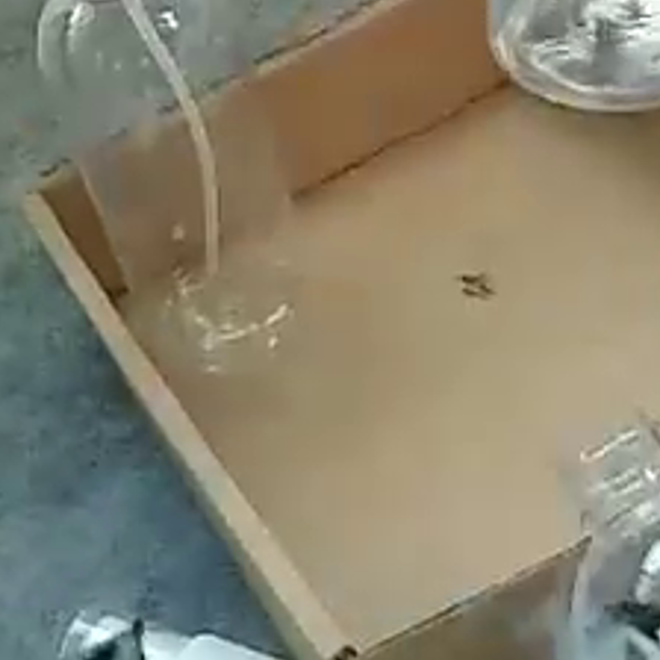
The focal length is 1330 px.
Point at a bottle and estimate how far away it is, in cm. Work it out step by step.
Pixel: (137, 36)
Opposite edges: (47, 83), (237, 27)
Size in pixels = √((237 − 47)² + (83 − 27)²) = 198 px
True size ≈ 3.9 cm
Distance = focal length × true size ÷ size in pixels = 1330 × 3.9 ÷ 198 = 26.2 cm
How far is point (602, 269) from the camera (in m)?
0.301
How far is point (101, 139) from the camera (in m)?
0.265
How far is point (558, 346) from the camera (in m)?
0.292
